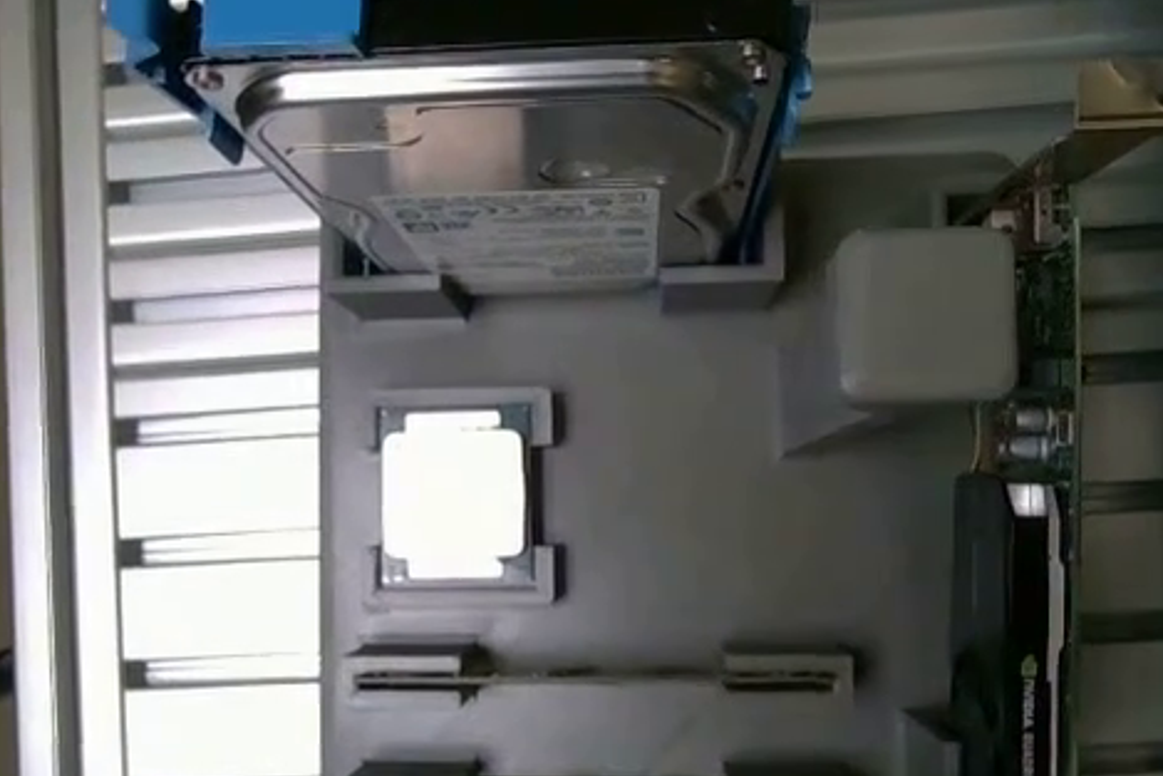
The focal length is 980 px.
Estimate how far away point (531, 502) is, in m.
0.30
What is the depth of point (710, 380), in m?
0.30
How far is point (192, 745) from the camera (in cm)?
31.5
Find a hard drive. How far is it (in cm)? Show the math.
Position in the image: (559, 117)
Edge pixels: (194, 110), (794, 110)
Span in the image = 794 - 194 = 600 px
True span ~ 10.9 cm
Distance from the camera = focal length * true span / span in the image = 980 * 10.9 / 600 = 17.8 cm
